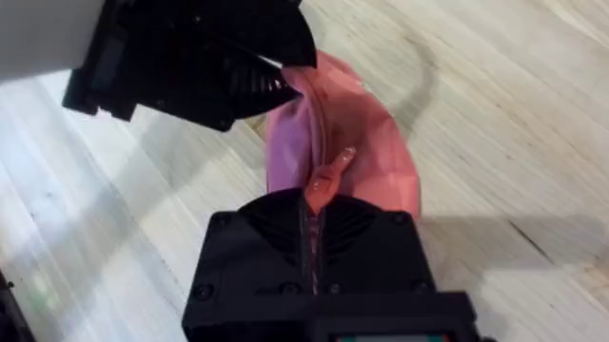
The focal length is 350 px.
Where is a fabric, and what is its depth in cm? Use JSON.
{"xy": [337, 153], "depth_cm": 20.8}
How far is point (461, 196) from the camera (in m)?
0.256
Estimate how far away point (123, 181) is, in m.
0.335
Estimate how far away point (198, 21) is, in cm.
16.4
